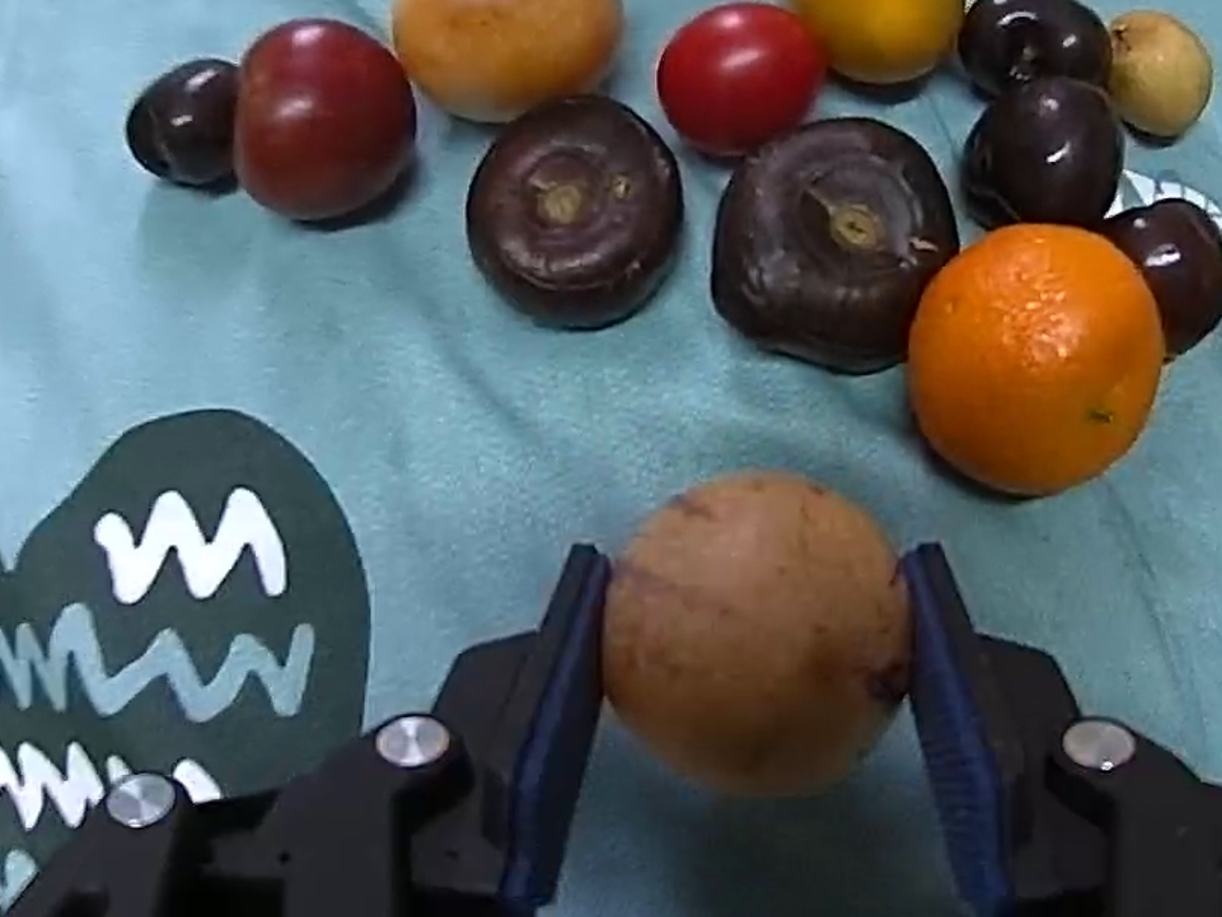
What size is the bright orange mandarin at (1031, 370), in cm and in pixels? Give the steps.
Real size ≈ 4.2 cm
Edges: (1002, 489), (1067, 228)
Size in pixels = √((1067 − 1002)² + (489 − 228)²) = 269 px
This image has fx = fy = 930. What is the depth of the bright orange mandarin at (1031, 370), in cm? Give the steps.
Distance = focal length × real size ÷ size in pixels = 930 × 4.2 ÷ 269 = 14.5 cm
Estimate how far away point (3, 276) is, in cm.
16.4
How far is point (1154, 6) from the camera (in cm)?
20.7
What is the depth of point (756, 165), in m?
0.16
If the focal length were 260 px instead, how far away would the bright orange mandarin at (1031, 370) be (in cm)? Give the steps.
Distance = focal length × real size ÷ size in pixels = 260 × 4.2 ÷ 269 = 4.1 cm
